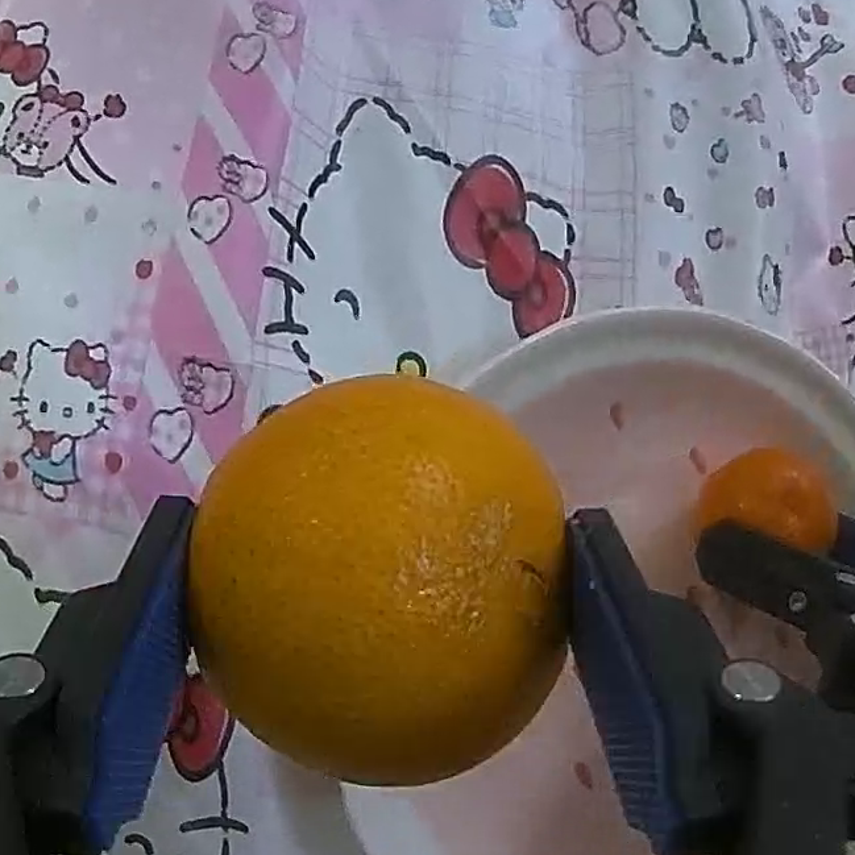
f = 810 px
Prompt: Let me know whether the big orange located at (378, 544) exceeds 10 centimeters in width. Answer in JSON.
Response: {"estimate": false}

